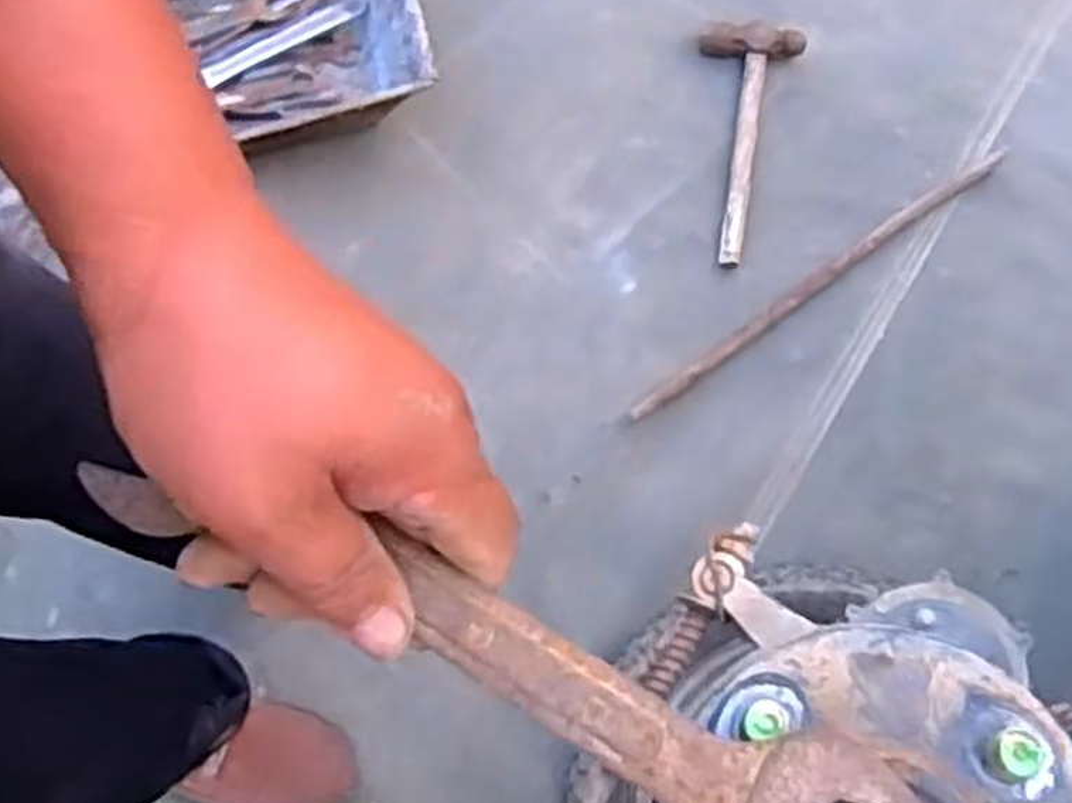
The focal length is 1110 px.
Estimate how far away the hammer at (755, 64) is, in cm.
130.0
